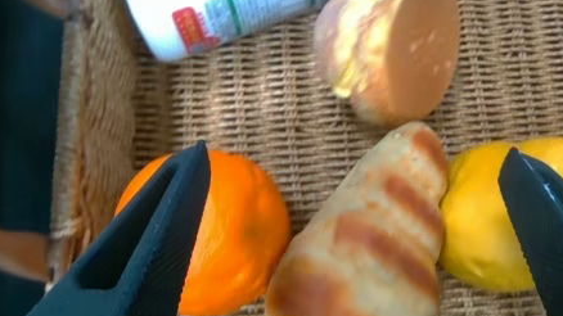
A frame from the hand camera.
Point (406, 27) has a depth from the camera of 7 inches.
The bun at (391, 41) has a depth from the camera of 7 inches.
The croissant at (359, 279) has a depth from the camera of 6 inches.
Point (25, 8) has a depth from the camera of 10 inches.
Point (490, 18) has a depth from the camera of 10 inches.
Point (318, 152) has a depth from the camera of 9 inches.
